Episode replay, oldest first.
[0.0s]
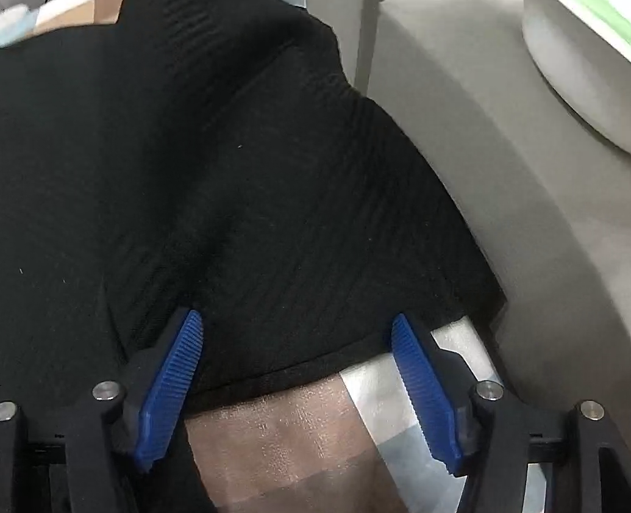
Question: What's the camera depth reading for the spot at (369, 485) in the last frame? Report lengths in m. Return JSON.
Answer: {"answer_m": 0.117}

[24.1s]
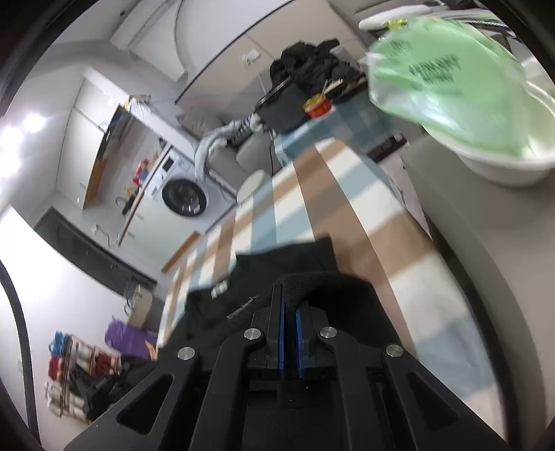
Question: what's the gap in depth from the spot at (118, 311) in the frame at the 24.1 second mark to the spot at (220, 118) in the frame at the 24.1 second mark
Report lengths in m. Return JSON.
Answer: {"answer_m": 0.471}

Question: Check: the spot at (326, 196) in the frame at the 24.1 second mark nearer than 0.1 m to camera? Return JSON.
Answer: {"answer": false}

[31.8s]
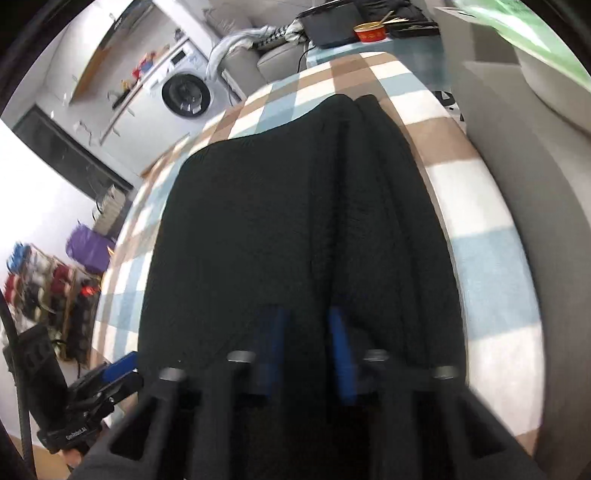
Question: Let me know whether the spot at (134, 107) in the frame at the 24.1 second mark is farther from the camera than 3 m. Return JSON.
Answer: {"answer": false}

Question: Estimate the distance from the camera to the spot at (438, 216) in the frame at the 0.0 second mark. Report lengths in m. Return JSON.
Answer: {"answer_m": 0.153}

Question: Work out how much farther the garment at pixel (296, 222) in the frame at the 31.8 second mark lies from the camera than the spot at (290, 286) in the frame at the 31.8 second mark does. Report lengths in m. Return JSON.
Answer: {"answer_m": 0.023}

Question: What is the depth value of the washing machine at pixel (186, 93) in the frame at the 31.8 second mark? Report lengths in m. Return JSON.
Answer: {"answer_m": 1.826}

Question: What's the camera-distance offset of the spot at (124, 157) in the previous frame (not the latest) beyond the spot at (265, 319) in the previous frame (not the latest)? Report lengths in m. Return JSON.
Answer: {"answer_m": 2.086}

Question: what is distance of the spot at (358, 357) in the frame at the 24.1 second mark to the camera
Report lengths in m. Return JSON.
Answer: {"answer_m": 0.065}

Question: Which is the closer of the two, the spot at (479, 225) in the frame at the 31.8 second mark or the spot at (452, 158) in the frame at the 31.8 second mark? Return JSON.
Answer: {"answer": "spot at (479, 225) in the frame at the 31.8 second mark"}

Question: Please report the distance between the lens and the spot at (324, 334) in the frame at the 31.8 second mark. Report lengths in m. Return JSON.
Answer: {"answer_m": 0.124}

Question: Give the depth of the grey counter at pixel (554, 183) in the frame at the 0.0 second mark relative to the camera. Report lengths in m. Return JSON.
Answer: {"answer_m": 0.105}

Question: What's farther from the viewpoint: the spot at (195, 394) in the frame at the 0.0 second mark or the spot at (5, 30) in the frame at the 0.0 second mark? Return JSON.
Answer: {"answer": "spot at (5, 30) in the frame at the 0.0 second mark"}

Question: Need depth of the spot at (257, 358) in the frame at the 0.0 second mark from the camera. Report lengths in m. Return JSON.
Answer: {"answer_m": 0.126}

